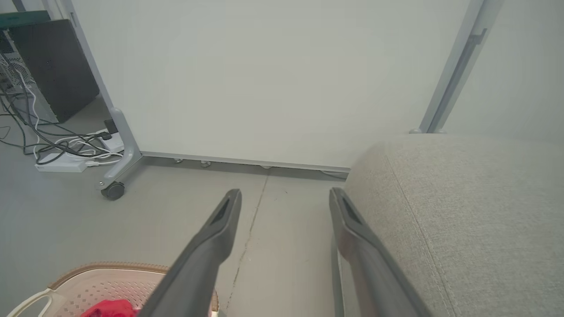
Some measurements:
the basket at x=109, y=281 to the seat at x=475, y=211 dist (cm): 57
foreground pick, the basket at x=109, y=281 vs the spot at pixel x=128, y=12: basket at x=109, y=281
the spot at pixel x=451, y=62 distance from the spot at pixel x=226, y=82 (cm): 59
